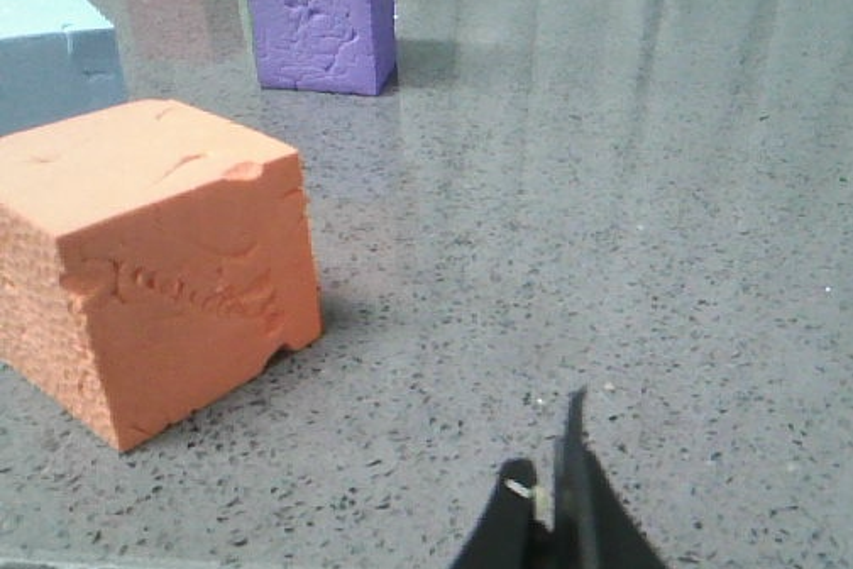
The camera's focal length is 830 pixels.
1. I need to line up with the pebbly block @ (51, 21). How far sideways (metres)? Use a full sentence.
The lateral offset of the pebbly block @ (51, 21) from the gripper fingertips is 0.176 m left.
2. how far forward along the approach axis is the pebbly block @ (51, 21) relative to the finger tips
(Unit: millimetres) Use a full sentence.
Along where the gripper points, the separation between its tips and the pebbly block @ (51, 21) is 214 mm.
